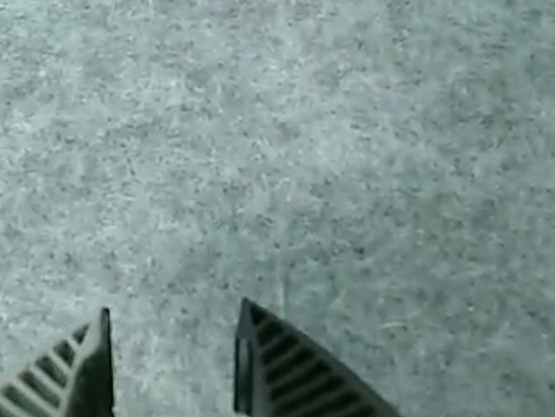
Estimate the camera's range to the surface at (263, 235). ~17.2 centimetres.
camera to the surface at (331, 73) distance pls ~17.7 centimetres.
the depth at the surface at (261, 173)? ~17.4 centimetres.
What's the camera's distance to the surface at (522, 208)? ~17.5 centimetres.
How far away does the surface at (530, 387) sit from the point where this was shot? ~17.1 centimetres.
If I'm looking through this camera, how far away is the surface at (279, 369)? ~11.1 centimetres.
